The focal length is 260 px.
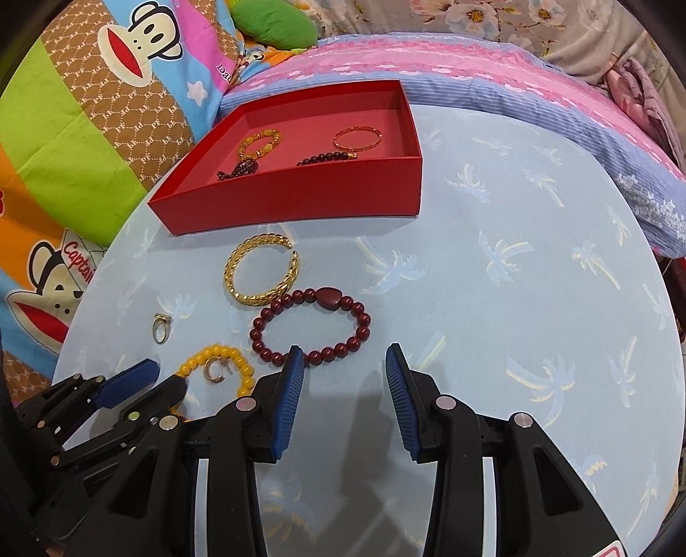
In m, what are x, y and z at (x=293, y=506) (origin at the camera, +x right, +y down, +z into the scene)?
(-0.026, 0.114, 0.103)

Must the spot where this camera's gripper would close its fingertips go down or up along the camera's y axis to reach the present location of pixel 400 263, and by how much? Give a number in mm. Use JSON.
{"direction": "up", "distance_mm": 52}

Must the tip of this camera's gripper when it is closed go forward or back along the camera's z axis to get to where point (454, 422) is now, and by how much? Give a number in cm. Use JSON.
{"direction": "back", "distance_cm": 6.3}

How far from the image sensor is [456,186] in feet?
0.663

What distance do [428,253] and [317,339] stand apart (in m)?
0.091

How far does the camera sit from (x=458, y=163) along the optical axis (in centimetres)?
22.0

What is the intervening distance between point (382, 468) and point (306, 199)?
0.177 meters

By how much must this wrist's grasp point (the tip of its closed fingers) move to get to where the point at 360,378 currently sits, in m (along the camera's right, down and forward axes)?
(0.007, 0.012, 0.007)

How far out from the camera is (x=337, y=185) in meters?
0.171

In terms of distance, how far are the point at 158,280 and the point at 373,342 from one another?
20.1 cm

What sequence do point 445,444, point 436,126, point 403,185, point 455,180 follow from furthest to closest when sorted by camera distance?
point 436,126 > point 455,180 > point 403,185 > point 445,444

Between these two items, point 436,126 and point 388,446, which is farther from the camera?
point 436,126

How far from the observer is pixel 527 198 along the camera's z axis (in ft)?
0.607

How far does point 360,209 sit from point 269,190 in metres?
0.068

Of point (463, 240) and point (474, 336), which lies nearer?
point (474, 336)

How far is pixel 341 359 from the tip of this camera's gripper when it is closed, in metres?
0.015

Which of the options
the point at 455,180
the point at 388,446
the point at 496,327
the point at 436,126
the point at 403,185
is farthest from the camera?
the point at 436,126

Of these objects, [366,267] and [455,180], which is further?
[455,180]

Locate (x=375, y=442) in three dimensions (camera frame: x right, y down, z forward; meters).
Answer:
(0.016, 0.078, 0.117)

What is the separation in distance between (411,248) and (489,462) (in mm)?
142

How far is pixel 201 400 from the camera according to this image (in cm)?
14.1

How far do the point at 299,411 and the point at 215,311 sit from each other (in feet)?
0.310

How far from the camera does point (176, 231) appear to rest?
224mm

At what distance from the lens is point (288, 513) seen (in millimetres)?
100

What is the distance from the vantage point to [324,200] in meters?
0.184

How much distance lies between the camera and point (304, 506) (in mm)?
102

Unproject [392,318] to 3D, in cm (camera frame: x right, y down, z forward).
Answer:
(2.8, 1.7, 15.1)
